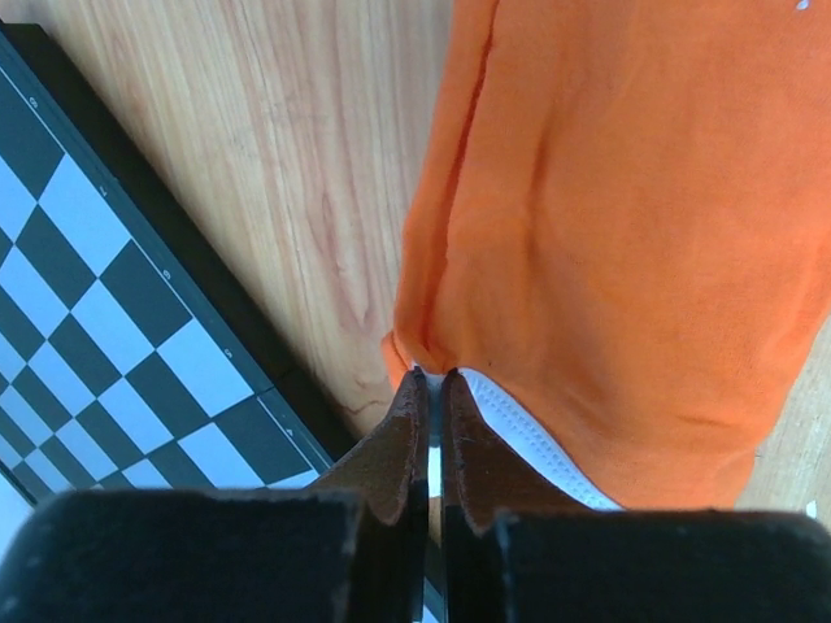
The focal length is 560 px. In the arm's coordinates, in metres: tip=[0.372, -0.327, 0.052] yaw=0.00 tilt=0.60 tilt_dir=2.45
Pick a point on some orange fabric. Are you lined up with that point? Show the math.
Orange fabric: at (686, 148)
Spot straight below the gripper: (461, 356)
Offset right in the image ≈ 0.047 m
Offset up in the image ≈ 0.063 m
Image right, in the arm's axes = (cos(yaw), sin(yaw)) = (cos(0.00), sin(0.00)) = (1.000, 0.000)
Image up, in the arm's axes = (-sin(yaw), cos(yaw)) = (0.000, 1.000)
Move = offset right × image right + offset up × image up = 0.047 × (1.000, 0.000) + 0.063 × (0.000, 1.000) = (0.047, 0.063) m
Goal = tip + move = (0.372, -0.327) + (0.047, 0.063) = (0.419, -0.264) m
Distance to move = √(0.047² + 0.063²) = 0.079 m
Lined up (within 0.02 m)? 0.079 ≥ 0.02, so no
